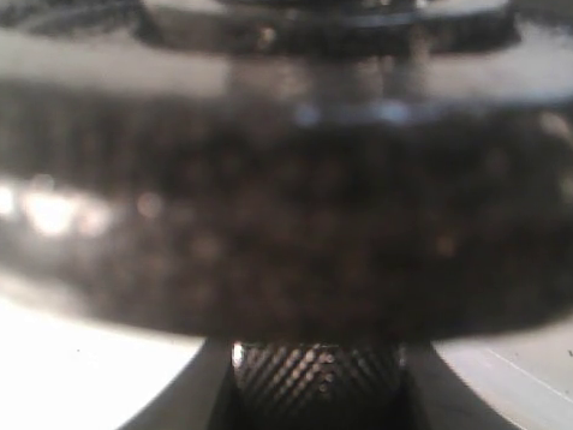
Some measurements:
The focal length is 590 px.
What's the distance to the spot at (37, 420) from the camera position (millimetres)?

It's roughly 227 mm from the lens.

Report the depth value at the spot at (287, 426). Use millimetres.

It's 78 mm away.

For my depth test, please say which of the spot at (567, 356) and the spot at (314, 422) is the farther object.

The spot at (567, 356) is further.

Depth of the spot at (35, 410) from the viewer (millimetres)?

Maybe 228 mm.

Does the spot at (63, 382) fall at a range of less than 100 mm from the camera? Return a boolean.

False

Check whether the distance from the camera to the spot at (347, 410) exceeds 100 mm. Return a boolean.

False

